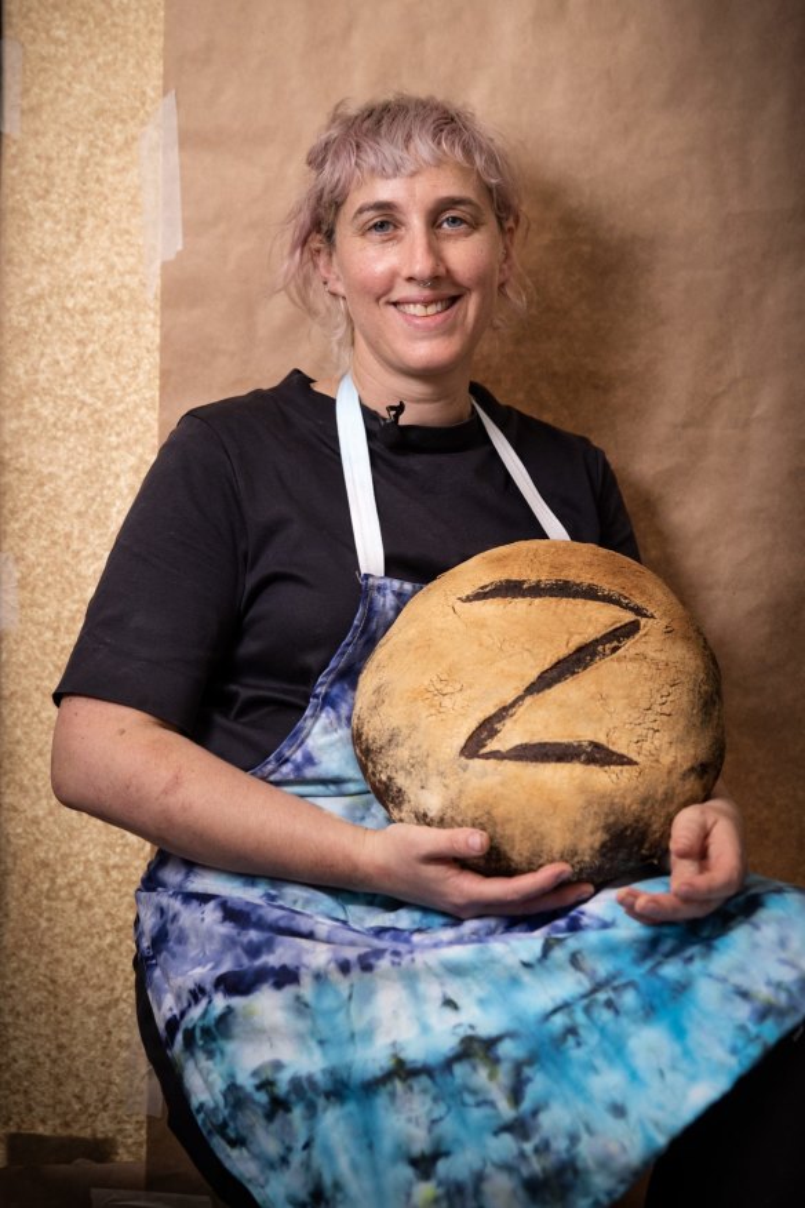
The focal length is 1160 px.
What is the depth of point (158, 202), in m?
1.78
